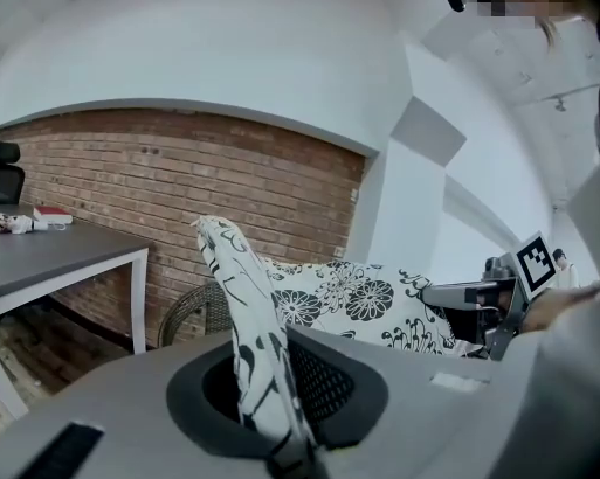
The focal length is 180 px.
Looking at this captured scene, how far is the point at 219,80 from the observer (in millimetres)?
566

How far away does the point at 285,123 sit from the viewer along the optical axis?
0.703 m

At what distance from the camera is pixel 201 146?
71.1cm

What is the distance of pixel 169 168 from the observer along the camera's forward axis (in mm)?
684

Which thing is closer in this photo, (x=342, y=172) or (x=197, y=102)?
(x=197, y=102)

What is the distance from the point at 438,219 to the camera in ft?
2.705

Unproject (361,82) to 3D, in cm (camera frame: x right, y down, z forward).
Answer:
(34.5, -79.7, 71.3)

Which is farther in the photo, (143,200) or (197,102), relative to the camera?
(143,200)

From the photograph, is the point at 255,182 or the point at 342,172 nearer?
the point at 255,182

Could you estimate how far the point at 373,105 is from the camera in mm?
742

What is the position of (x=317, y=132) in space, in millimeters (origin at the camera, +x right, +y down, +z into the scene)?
(91, -489, 739)

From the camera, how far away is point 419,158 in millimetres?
769

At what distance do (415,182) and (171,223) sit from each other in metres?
1.202

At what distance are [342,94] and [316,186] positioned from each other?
476mm

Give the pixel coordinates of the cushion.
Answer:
(250, 337)

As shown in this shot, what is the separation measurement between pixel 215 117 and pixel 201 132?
106 millimetres

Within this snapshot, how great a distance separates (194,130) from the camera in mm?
690

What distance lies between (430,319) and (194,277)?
90.4 centimetres
